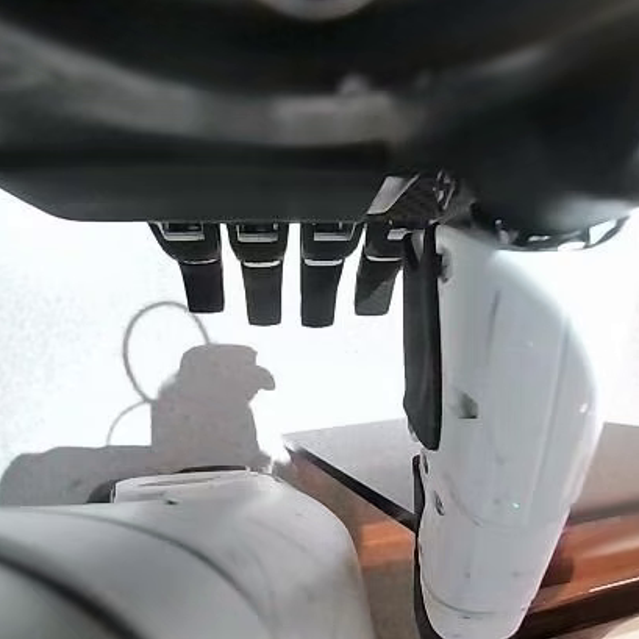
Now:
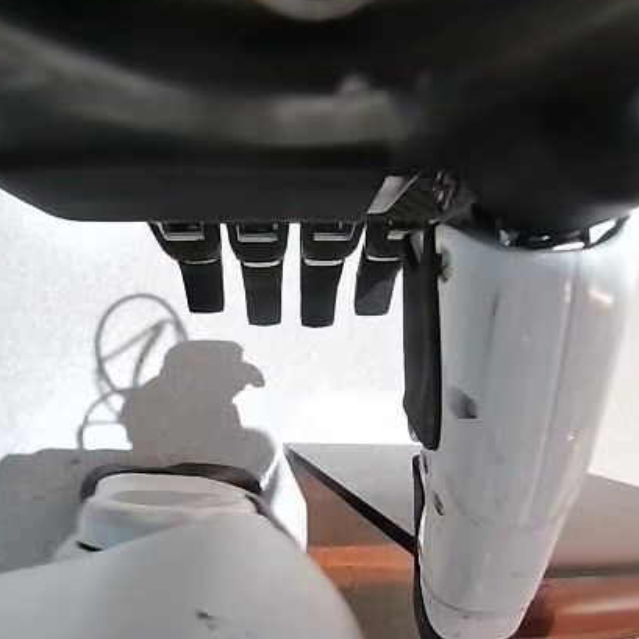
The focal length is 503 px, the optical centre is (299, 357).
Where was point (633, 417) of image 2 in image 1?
[629, 359]
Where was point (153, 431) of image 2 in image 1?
[150, 442]
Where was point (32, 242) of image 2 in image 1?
[1, 273]
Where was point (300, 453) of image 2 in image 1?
[300, 443]
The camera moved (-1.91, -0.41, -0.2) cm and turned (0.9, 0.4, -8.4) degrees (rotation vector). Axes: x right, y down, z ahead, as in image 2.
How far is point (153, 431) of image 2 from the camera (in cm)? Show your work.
Same point in image 1: (150, 442)
Lens distortion: small
Without the rotation = (150, 442) rotated by (-0.9, -0.4, 8.4) degrees = (134, 427)
Disparity in x = 134 - 153 = -19 px
Pixels from centre = 134 - 299 = -165 px
Depth = (focal length · move right - pixels from centre · move ahead) / disparity = (503 · (-1.91) - (-165) · (-0.2)) / (-19) = (-960.73 - 33) / (-19) = -993.73 / (-19) = 52.3 cm
